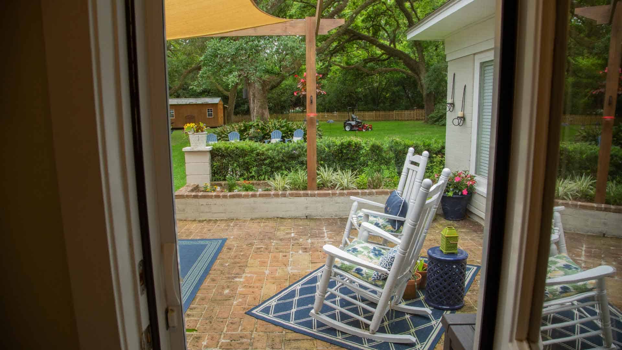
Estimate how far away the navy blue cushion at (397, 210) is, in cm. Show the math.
Opposite edges: (394, 190), (397, 230)
Actual span ≈ 36.6 cm
Span in pixels = sqrt((397 - 394)^2 + (230 - 190)^2) = 40 px
Focal length ≈ 410 px
Depth = focal length * actual span / span in pixels = 410 * 36.6 / 40 = 375.1 cm
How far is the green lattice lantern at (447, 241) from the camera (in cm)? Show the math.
Opposite edges: (450, 226), (448, 253)
Actual span ≈ 21.1 cm
Span in pixels = sqrt((450 - 448)^2 + (253 - 226)^2) = 27 px
Depth = focal length * actual span / span in pixels = 410 * 21.1 / 27 = 320.4 cm
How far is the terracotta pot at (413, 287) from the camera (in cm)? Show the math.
Opposite edges: (416, 272), (409, 300)
Actual span ≈ 24.0 cm
Span in pixels = sqrt((416 - 409)^2 + (300 - 272)^2) = 29 px
Depth = focal length * actual span / span in pixels = 410 * 24.0 / 29 = 339.3 cm
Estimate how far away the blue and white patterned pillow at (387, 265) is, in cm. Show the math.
Opposite edges: (395, 246), (378, 280)
Actual span ≈ 25.7 cm
Span in pixels = sqrt((395 - 378)^2 + (280 - 246)^2) = 38 px
Depth = focal length * actual span / span in pixels = 410 * 25.7 / 38 = 277.3 cm
